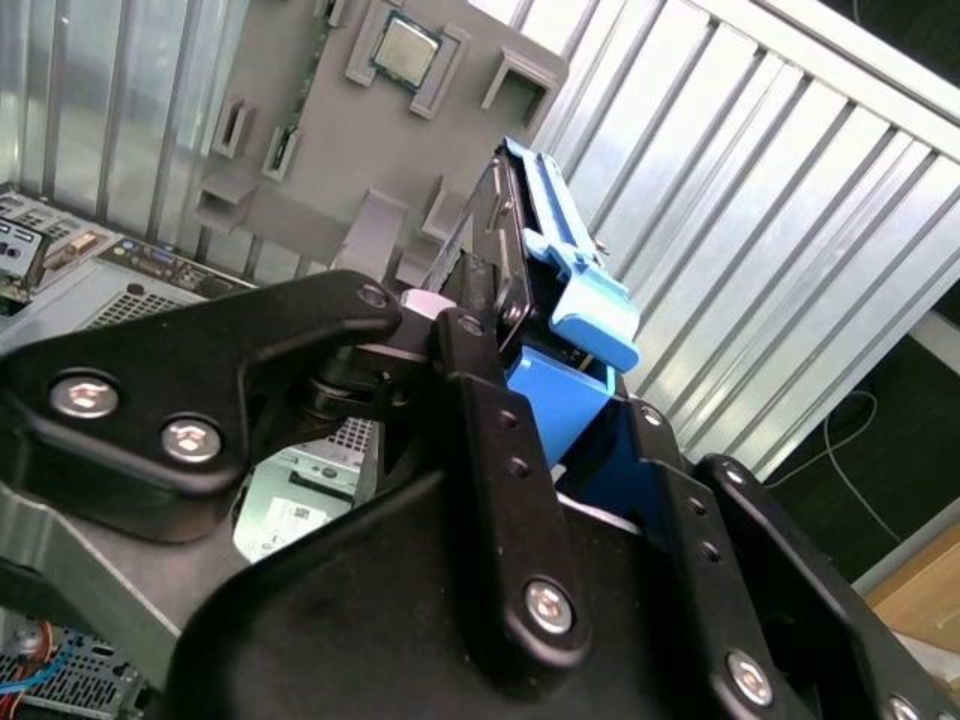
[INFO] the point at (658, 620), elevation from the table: 0.405 m.
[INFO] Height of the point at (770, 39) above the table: 0.000 m.
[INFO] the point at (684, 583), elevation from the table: 0.403 m.
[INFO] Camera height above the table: 0.454 m.
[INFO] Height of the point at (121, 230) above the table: 0.000 m.
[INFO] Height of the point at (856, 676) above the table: 0.407 m.
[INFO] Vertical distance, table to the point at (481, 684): 0.420 m.
